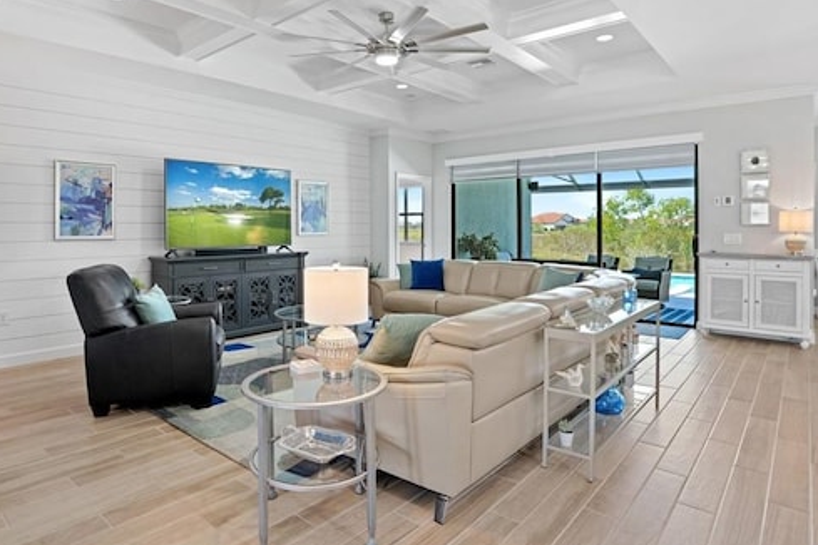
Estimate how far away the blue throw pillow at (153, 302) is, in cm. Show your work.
Opposite edges: (153, 285), (169, 322)
Physical size ≈ 28.5 cm
Size in the image = sqrt((169 - 153)^2 + (322 - 285)^2) = 40 px
Focal length ≈ 520 px
Distance = focal length * physical size / size in the image = 520 * 28.5 / 40 = 370.5 cm
